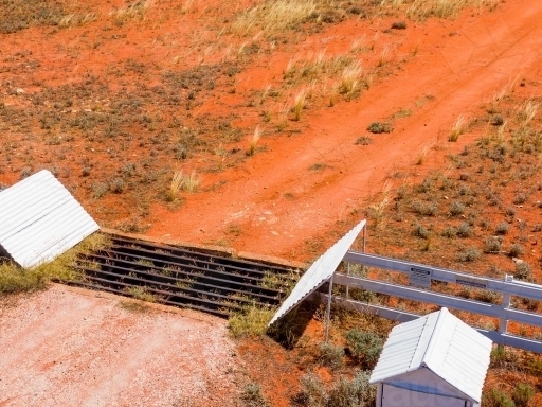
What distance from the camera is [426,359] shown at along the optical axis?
5.93 m

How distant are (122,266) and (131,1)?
19598mm

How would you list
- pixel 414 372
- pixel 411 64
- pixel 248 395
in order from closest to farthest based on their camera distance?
1. pixel 414 372
2. pixel 248 395
3. pixel 411 64

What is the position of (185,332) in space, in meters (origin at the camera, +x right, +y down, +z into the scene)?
(-1.09, 1.64, 9.16)

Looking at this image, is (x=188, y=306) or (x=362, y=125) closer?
(x=188, y=306)

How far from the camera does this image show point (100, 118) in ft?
58.9

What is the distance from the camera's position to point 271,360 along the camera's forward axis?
8668mm

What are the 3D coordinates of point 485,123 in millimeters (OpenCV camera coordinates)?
(5039, -1876, 17023)

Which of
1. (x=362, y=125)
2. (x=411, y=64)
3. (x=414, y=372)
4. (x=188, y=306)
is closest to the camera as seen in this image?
(x=414, y=372)

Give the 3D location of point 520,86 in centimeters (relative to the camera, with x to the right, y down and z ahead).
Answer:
(663, -311, 1928)

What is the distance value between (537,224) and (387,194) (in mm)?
2708

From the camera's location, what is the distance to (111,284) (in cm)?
1049

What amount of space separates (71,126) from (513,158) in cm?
1025

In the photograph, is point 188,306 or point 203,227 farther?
point 203,227

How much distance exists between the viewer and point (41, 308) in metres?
9.82

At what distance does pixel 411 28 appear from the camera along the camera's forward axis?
23.9 m

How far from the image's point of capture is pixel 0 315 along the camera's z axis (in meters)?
9.68

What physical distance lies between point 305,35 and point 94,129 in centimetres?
902

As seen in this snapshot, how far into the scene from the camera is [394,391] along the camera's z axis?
20.3ft

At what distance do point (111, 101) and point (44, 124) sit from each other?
84.5 inches

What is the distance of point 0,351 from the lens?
29.2 feet

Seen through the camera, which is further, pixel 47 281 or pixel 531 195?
pixel 531 195

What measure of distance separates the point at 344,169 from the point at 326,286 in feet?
18.1
